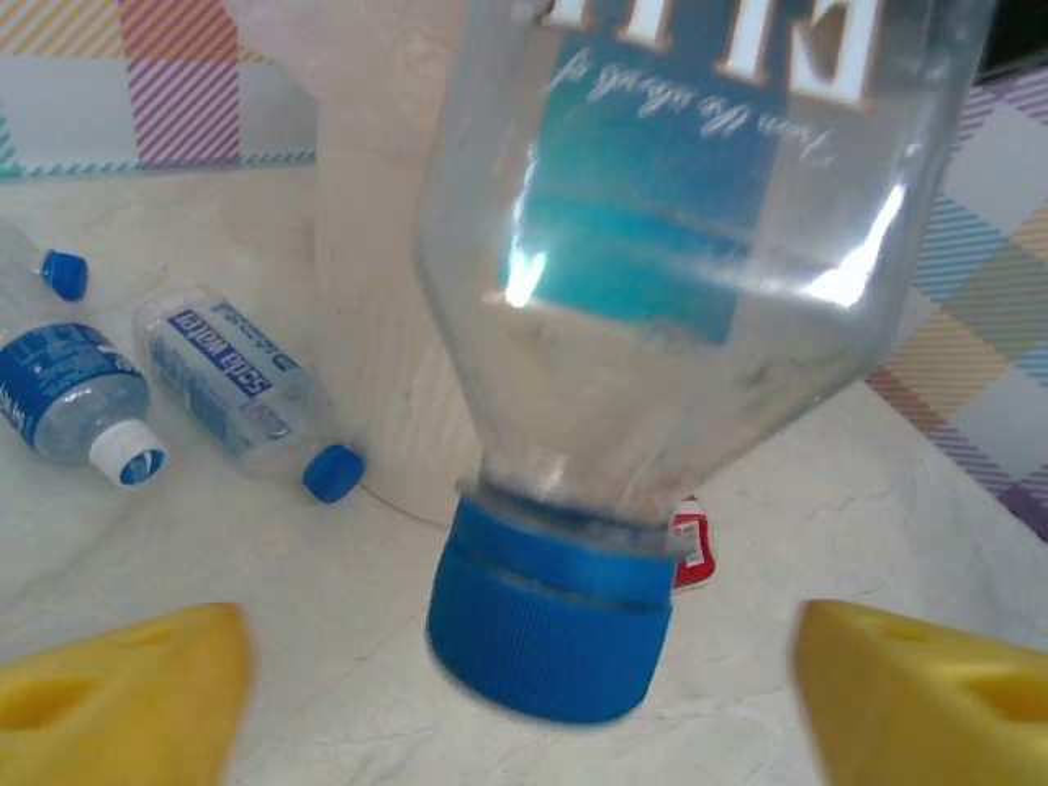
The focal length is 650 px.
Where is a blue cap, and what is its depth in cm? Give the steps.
Pixel: (549, 631)
Opposite edges: (520, 711), (568, 541)
Span in the image = √((568 - 520)² + (711 - 541)²) = 177 px
Actual span ≈ 2.2 cm
Distance from the camera = focal length · actual span / span in the image = 650 · 2.2 / 177 = 8.1 cm
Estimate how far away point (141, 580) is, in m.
0.326
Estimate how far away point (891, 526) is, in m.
0.526
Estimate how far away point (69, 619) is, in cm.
30.4
